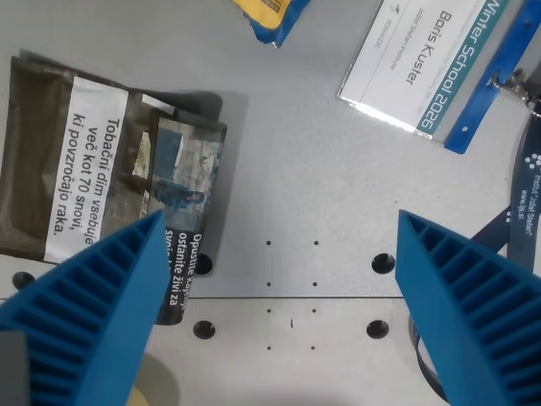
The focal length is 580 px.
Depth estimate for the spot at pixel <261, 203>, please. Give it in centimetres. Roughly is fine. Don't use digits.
Forty-two centimetres.
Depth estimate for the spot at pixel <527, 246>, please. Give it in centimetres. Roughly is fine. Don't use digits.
Forty-three centimetres.
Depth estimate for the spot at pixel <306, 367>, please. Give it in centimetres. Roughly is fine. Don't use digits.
Forty-eight centimetres.
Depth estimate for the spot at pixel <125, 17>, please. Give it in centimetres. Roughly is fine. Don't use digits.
Thirty-eight centimetres.
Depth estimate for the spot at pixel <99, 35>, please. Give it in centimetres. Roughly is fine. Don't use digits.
Thirty-eight centimetres.
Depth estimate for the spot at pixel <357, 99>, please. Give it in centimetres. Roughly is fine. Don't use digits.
Thirty-nine centimetres.
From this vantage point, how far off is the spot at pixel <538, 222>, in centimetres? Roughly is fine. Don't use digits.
Forty-three centimetres.
